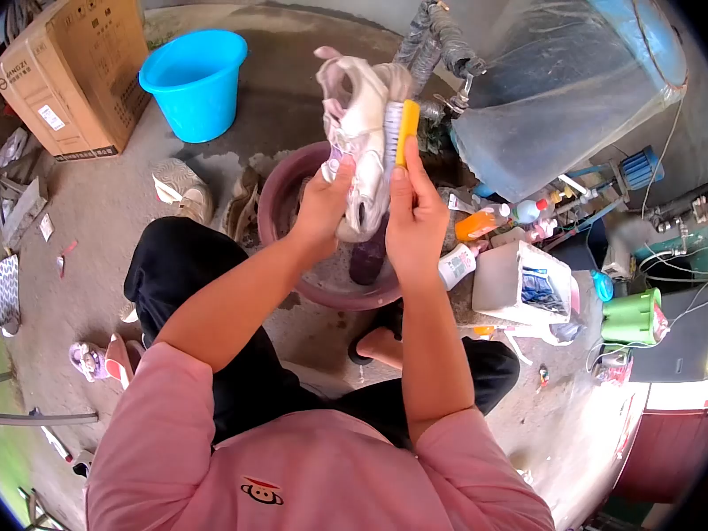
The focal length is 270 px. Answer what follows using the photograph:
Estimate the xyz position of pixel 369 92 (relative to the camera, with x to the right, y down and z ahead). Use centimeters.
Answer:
(1.6, -15.5, 20.8)

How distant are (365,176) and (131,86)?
3.356ft

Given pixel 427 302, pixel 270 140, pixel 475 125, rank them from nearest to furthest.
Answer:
pixel 427 302 < pixel 475 125 < pixel 270 140

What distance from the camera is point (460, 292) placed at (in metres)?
0.68

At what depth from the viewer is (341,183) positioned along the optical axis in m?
0.28

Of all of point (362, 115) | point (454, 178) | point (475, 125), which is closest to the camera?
point (362, 115)

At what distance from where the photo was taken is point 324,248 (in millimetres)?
278

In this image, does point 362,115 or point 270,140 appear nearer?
point 362,115

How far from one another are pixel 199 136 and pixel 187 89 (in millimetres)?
208

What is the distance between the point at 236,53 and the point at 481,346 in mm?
945

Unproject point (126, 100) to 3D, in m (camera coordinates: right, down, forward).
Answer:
(-0.806, -0.587, 0.568)

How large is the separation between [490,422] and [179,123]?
1.52 meters

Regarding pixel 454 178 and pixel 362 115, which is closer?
pixel 362 115

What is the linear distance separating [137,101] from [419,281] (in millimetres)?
1159

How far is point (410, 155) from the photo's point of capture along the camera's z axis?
0.764 ft

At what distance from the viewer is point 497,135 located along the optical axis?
1.728 feet

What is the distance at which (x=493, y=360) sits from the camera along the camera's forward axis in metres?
0.46

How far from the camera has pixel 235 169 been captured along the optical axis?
750 mm

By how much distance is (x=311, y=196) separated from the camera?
0.906 ft

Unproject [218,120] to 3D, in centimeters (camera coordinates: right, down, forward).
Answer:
(-41.3, -44.6, 67.3)

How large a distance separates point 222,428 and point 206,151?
0.83 metres

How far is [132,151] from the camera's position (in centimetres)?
67.7

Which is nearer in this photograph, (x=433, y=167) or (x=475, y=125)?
(x=475, y=125)
